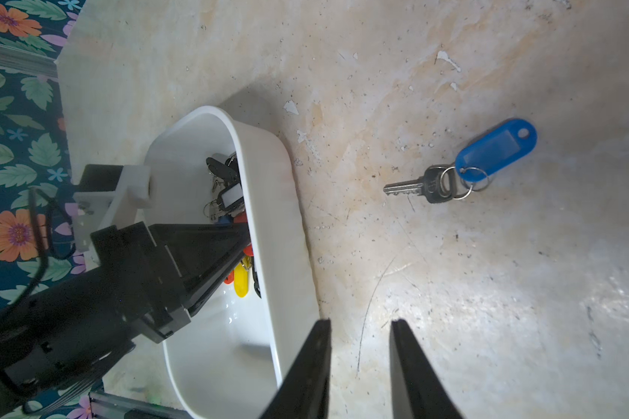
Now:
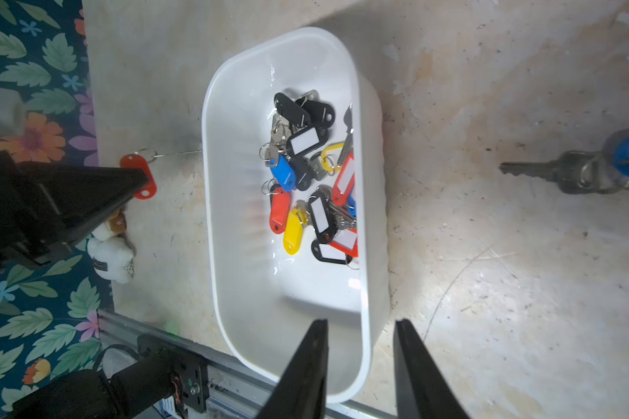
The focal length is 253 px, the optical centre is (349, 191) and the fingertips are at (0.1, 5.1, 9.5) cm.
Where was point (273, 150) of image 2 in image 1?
[215, 207]
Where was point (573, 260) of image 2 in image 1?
[453, 261]
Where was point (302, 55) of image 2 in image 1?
[213, 126]
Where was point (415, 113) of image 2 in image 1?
[316, 155]
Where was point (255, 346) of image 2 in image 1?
[217, 402]
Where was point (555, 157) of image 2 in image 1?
[421, 173]
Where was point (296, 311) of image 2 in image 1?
[252, 356]
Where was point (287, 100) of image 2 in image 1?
[216, 162]
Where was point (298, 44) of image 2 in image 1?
[202, 119]
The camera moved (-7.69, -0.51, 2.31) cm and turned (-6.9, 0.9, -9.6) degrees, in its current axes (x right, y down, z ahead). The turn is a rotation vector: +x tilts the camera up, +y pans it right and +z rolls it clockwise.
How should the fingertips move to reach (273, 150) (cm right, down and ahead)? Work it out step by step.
Same point in image 1: (215, 207)
Lens distortion: small
Corrected for the turn = (215, 207) rotated by (6.9, -0.9, 9.6) degrees = (211, 153)
Disparity in x = 211 - 273 = -62 px
Pixels from centre = 211 - 349 = -138 px
Depth = (focal length * move right - pixels from centre * move ahead) / disparity = (253 * (-7.69) - (-138) * 2.31) / (-62) = (-1945.57 - (-318.78)) / (-62) = -1626.79 / (-62) = 26.2 cm
Right of the camera ~ -7.9 cm
Down from the camera ~ -4.0 cm
Offset = (right, down, depth) - fingertips = (-7.9, -4.0, 26.2) - (0.1, 5.1, 9.5) = (-8.0, -9.1, 16.7) cm
Between the fingers? no
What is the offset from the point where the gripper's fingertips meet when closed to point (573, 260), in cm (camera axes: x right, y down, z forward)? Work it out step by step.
Same point in image 1: (453, 261)
Lens distortion: small
Corrected for the turn = (453, 261) rotated by (6.9, -0.9, 9.6) degrees = (435, 244)
Disparity in x = 435 - 573 = -138 px
Pixels from centre = 435 - 349 = 86 px
Depth = (focal length * move right - pixels from centre * move ahead) / disparity = (253 * (-7.69) - 86 * 2.31) / (-138) = (-1945.57 - 198.66) / (-138) = -2144.23 / (-138) = 15.5 cm
Right of the camera ~ 13.7 cm
Down from the camera ~ 4.0 cm
Offset = (right, down, depth) - fingertips = (13.7, 4.0, 15.5) - (0.1, 5.1, 9.5) = (13.6, -1.1, 6.0) cm
Between the fingers? no
